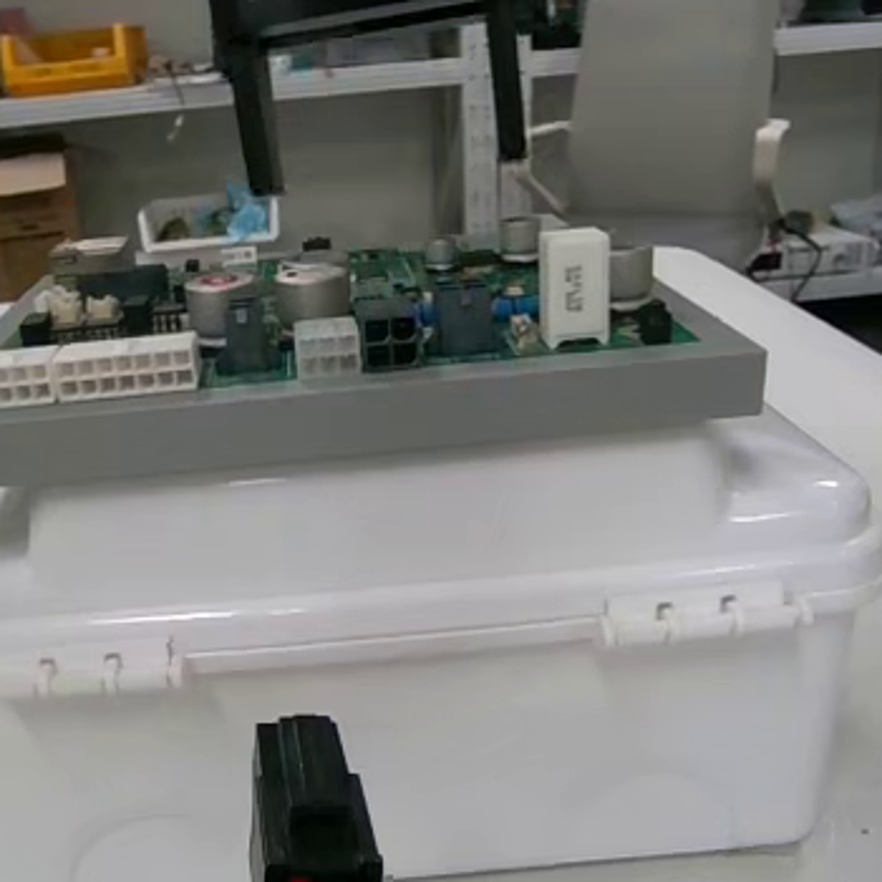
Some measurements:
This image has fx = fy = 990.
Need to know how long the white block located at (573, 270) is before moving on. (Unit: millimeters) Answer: That's around 24 mm.
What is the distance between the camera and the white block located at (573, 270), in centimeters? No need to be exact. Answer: Maybe 21 cm.
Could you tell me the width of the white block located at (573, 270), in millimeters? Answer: The white block located at (573, 270): about 15 mm.
